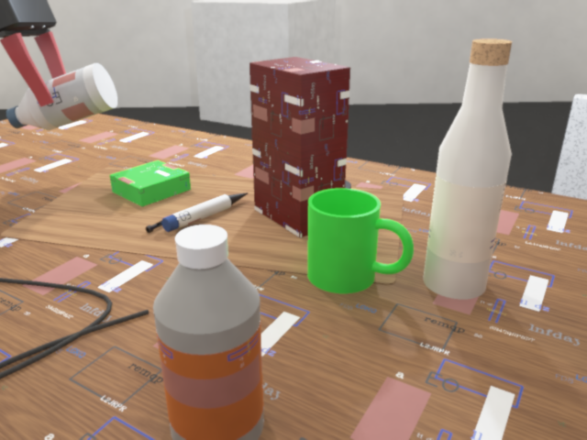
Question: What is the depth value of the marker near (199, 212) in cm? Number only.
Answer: 64.6

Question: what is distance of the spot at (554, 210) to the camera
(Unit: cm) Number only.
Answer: 68.6

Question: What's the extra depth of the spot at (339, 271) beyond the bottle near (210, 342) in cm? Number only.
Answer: 20.4

